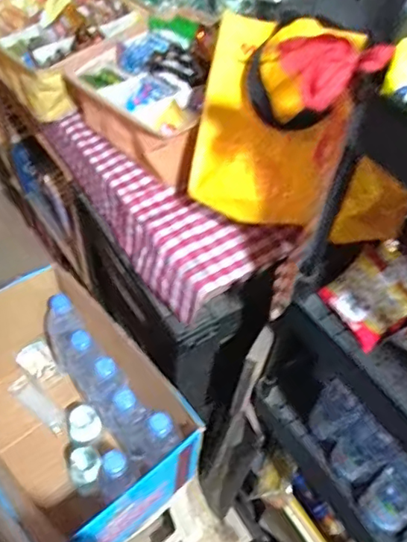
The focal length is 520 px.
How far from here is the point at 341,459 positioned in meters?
0.86

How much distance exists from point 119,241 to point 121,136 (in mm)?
179

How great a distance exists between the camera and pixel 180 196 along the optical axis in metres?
0.82

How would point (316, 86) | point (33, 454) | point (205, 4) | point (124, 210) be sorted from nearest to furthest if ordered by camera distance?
point (316, 86)
point (124, 210)
point (33, 454)
point (205, 4)

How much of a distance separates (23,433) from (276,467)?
1.661 feet

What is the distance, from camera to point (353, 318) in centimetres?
68.0

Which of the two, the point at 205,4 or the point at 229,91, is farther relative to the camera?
the point at 205,4

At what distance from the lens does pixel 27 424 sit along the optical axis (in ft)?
3.26

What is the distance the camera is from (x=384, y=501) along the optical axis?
2.555 feet

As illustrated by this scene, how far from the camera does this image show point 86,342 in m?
0.86

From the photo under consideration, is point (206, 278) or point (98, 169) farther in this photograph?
point (98, 169)

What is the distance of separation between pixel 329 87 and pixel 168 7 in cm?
76.7

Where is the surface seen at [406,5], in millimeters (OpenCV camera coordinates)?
(155, -204, 413)

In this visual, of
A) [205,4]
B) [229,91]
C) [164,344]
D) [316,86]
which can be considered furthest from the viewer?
[164,344]

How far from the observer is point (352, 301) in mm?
684

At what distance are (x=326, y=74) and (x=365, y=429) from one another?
545 mm

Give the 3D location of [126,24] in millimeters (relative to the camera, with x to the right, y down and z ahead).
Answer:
(-151, -482, 1001)

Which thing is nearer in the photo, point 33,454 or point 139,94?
point 139,94

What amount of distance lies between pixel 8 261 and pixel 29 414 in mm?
893

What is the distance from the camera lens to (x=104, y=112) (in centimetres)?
88.7

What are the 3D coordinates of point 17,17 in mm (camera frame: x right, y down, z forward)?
(-361, -493, 976)

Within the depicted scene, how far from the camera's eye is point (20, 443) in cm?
97.4

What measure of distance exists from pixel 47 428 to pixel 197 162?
23.35 inches
